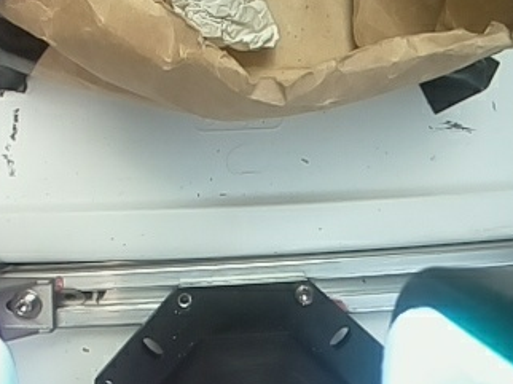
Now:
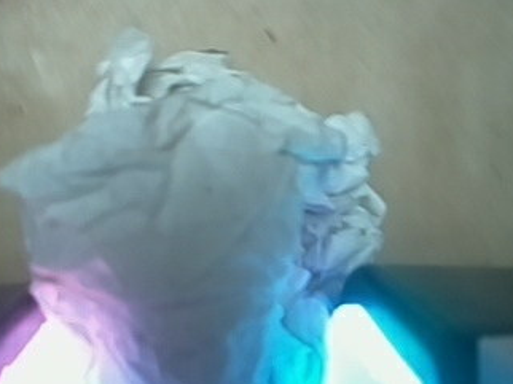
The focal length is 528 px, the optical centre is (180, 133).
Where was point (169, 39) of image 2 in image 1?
out of view
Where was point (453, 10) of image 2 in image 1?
out of view
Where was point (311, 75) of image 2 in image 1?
out of view
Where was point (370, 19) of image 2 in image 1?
out of view
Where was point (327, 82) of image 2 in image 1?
out of view
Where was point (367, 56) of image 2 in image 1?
out of view
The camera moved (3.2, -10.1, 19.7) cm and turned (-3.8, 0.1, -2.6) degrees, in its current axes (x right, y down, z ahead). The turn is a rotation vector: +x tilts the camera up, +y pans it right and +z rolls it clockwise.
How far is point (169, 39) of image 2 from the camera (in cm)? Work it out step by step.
Match in image 1: out of view, so can't triangulate
Estimated depth ≈ 7.9 cm
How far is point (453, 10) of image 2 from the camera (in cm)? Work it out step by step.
Match in image 1: out of view, so can't triangulate
Estimated depth ≈ 7.8 cm
